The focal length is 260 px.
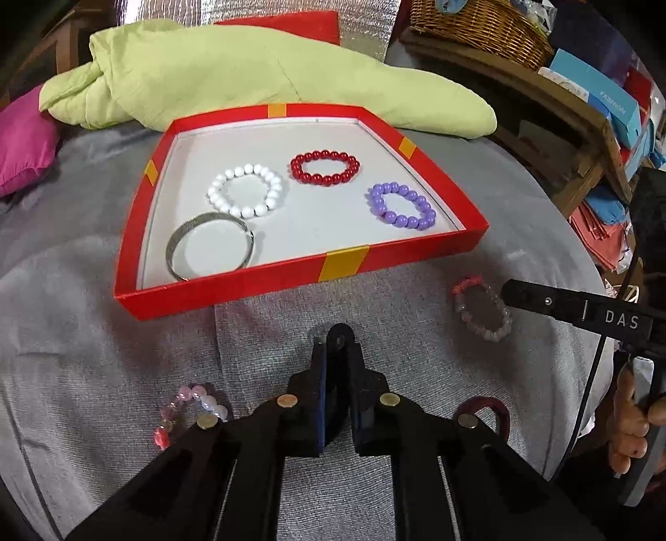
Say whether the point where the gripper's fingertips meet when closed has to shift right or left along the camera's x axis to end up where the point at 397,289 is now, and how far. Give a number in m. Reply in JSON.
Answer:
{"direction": "right", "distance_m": 0.042}

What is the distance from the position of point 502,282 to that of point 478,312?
51mm

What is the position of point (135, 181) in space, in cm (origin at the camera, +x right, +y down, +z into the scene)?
(-21.2, -11.2, 19.6)

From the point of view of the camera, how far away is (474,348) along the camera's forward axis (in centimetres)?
14.7

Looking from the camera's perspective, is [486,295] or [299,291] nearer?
[299,291]

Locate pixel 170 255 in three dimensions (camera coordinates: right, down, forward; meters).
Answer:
(-0.110, -0.020, 0.147)

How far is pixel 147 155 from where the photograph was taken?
0.23m

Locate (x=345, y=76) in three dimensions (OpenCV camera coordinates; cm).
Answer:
(1.9, -31.1, 28.5)

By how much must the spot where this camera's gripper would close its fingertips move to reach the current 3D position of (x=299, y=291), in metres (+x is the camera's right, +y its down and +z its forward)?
(-0.020, -0.032, 0.021)

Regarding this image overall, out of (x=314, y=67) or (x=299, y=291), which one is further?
(x=314, y=67)

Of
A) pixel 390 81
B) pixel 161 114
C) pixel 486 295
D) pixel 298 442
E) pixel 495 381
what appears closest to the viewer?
pixel 298 442

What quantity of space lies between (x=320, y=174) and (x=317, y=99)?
18.7 cm

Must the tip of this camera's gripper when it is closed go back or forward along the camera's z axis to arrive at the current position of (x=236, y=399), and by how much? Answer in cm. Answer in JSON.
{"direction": "back", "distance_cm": 1.9}

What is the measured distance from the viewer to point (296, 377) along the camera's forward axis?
97mm

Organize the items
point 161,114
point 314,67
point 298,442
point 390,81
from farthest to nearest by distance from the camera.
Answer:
1. point 390,81
2. point 314,67
3. point 161,114
4. point 298,442

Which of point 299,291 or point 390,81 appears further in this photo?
point 390,81

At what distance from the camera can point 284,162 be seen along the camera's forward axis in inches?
8.81

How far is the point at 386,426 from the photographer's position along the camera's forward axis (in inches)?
2.81

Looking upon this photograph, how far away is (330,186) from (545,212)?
0.39 metres

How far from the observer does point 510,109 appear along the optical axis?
0.59 meters

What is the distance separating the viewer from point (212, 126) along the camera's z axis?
0.26 meters

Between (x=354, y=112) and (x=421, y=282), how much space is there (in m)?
0.28

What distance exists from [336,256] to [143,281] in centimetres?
12.7

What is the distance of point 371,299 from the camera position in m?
0.16

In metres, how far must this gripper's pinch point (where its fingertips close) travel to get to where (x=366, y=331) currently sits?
0.03

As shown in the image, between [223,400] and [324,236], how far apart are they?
12.3cm

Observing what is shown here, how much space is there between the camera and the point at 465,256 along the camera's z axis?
19.3cm
